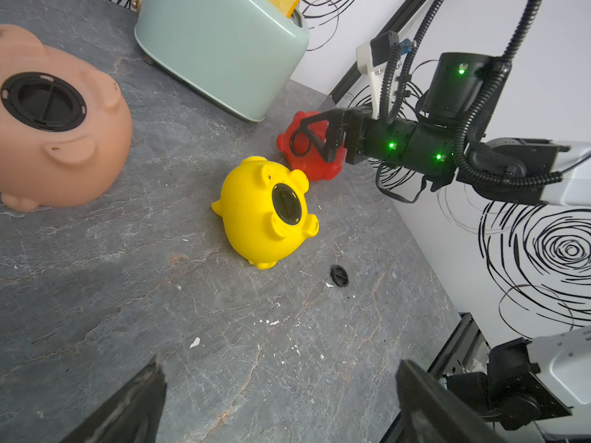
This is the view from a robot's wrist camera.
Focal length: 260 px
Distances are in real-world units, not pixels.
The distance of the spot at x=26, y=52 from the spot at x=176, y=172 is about 17 cm.
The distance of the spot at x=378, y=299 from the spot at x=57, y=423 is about 43 cm.
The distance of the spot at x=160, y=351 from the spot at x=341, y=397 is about 22 cm.
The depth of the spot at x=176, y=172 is 32 cm.
